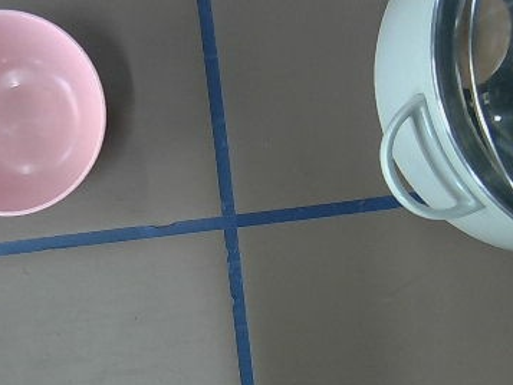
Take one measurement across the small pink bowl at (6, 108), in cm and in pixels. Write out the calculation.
Real span ≈ 13.3 cm
Edge pixels: (5, 10), (5, 214)
Span in the image = 214 - 10 = 204 px
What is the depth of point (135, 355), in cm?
51.0
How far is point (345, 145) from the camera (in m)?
0.489
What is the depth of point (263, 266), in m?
0.500
